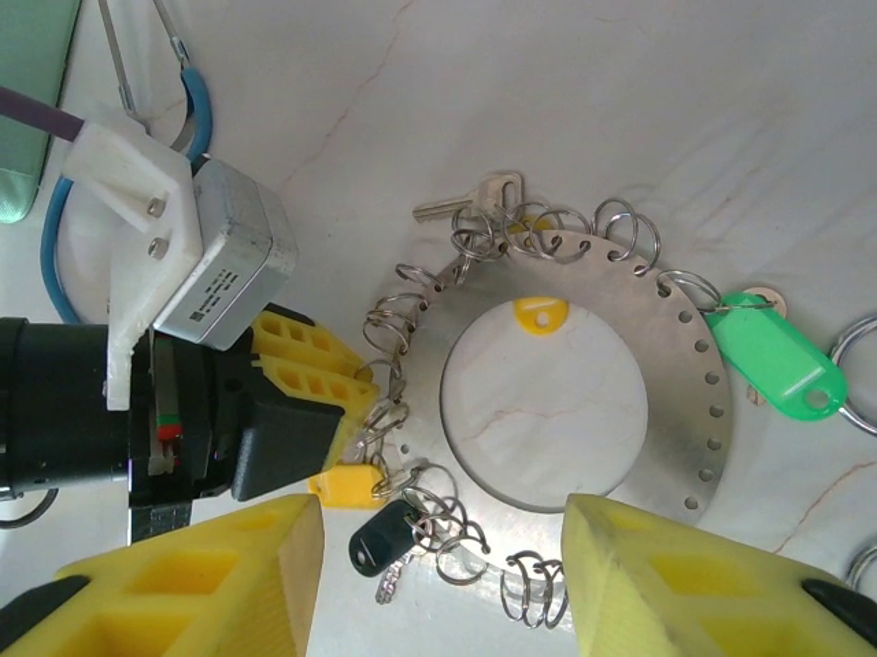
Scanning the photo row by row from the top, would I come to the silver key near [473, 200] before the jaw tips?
yes
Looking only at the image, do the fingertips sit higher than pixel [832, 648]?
yes
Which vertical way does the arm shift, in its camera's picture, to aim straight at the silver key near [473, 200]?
up
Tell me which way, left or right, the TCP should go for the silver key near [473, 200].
right
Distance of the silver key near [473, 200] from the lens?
23.3 centimetres
